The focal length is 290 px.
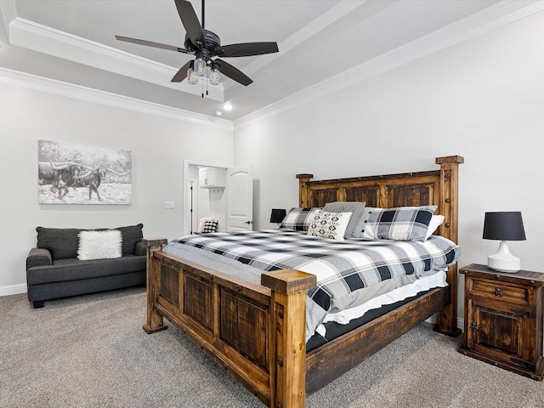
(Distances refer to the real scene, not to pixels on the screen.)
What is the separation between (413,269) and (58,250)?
4.12 meters

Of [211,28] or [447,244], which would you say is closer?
[447,244]

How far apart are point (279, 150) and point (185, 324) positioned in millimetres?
3333

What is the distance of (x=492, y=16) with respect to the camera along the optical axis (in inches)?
100.0

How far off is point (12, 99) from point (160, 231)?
8.61 feet

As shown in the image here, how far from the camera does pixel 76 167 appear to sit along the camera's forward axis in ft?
13.7

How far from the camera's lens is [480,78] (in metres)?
2.65

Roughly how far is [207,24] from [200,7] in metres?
0.30

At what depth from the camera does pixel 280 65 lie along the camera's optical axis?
3.65 meters

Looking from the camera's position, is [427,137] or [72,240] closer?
[427,137]

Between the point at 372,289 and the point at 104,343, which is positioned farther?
the point at 104,343

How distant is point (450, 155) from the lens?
9.03 ft

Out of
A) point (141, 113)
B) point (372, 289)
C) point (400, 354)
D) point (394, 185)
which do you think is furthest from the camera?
point (141, 113)

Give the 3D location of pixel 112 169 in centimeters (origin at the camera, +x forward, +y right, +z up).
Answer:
(446, -245, 53)

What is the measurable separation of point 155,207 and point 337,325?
4121 mm

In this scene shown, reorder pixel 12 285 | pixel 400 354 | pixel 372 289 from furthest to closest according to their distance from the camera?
pixel 12 285 > pixel 400 354 > pixel 372 289

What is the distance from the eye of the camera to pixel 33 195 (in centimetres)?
388

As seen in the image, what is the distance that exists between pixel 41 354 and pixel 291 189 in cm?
345

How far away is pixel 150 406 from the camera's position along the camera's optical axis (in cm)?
164

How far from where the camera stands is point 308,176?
411 cm

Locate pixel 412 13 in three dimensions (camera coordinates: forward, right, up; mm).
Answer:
(2590, 1253, 1700)

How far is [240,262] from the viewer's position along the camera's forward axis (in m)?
1.84

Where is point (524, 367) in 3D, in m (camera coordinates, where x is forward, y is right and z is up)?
(1.99, 1.73, -1.12)
